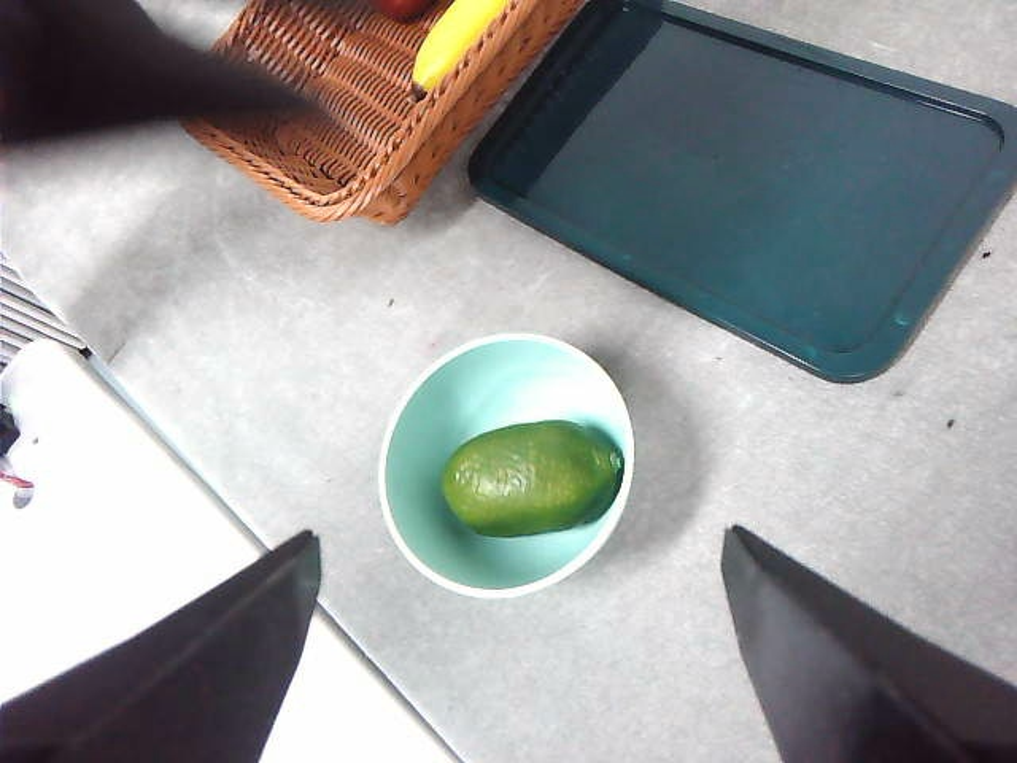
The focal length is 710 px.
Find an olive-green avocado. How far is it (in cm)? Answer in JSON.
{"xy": [528, 474], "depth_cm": 31.4}
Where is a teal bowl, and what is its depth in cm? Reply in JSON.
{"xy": [410, 512], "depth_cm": 33.1}
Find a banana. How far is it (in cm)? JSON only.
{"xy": [458, 32], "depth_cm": 41.9}
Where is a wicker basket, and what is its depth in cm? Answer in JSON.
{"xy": [367, 112], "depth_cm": 48.7}
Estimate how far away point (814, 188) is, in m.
0.367
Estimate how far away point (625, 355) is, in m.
0.374
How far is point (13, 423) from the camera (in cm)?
50.7
